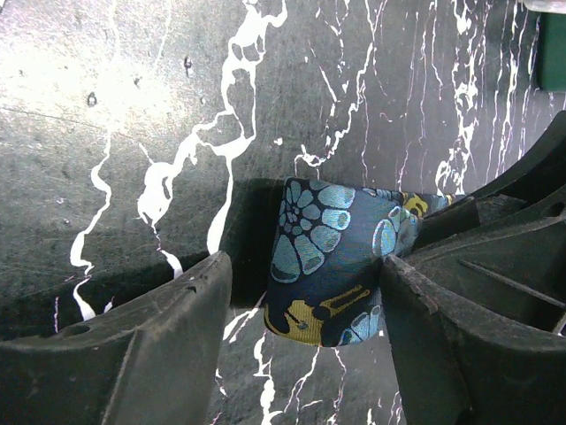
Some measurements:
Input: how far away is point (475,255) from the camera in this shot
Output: 17.2 centimeters
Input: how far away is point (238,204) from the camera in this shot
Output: 15.4 centimeters
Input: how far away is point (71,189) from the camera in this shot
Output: 11.3 centimeters
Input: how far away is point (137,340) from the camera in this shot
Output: 7.2 centimeters
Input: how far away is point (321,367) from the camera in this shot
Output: 20.6 centimeters
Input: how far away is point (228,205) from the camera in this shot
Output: 15.1 centimeters
